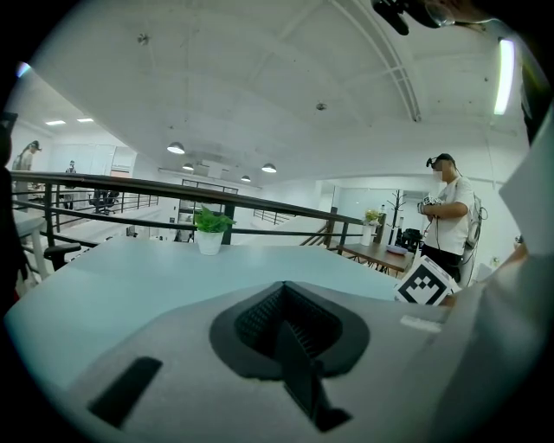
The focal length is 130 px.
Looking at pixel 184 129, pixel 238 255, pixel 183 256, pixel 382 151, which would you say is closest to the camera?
pixel 183 256

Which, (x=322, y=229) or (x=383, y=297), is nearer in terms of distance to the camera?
(x=383, y=297)

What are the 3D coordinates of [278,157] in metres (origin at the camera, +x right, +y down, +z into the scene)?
(-0.173, -2.847, 5.726)

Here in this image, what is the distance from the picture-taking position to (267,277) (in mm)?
413

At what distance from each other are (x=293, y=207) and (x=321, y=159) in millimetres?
3710

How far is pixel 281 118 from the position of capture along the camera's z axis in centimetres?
329.5

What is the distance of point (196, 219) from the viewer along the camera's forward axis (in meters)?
0.46

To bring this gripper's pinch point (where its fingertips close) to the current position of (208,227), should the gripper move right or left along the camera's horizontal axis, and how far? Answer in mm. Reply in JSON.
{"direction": "left", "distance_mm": 281}

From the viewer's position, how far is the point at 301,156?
476.2cm

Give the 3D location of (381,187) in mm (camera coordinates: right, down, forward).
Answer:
(3740, -1174, 4180)

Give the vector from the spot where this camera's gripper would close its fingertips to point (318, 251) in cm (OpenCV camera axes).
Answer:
(22.8, 16.3, 71.6)

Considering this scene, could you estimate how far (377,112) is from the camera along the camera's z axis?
216.9 centimetres

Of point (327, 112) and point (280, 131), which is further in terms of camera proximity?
point (280, 131)

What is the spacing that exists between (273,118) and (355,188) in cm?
416.7

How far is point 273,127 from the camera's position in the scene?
377.2 centimetres

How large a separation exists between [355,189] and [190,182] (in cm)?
778.9

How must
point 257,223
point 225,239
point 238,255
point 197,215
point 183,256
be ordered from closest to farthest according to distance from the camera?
1. point 183,256
2. point 197,215
3. point 238,255
4. point 225,239
5. point 257,223

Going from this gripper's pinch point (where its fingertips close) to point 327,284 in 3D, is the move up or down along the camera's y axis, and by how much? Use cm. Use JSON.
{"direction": "down", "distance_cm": 18.0}

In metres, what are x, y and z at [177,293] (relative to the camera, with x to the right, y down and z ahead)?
(-0.244, 0.176, 0.231)

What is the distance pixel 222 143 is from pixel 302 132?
3358 millimetres

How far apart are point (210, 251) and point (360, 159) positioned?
12.460 ft

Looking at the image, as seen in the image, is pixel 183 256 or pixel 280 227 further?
pixel 280 227

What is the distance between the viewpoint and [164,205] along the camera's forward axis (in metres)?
5.16

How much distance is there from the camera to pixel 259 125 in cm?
368.6

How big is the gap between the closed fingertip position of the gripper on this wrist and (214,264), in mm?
408

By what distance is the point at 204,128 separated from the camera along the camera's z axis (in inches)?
146.32

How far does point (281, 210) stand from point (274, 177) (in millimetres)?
5607
